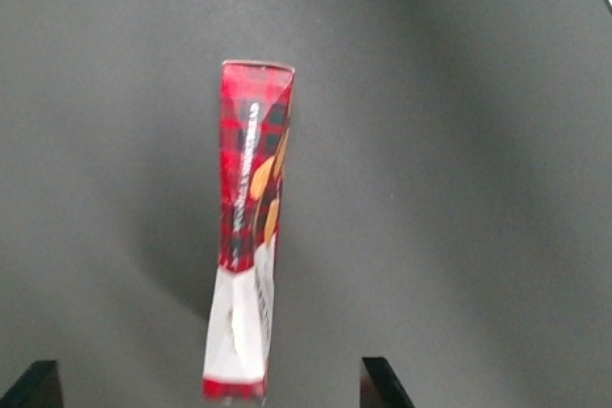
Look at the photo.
Query: In image terms, is the red cookie box seen at (x=248, y=267) left of the end effector? Answer yes or no.
Result: No.
Query: Could you estimate how far the red cookie box seen at (x=248, y=267) is from the camera?
Result: 12.1 in.
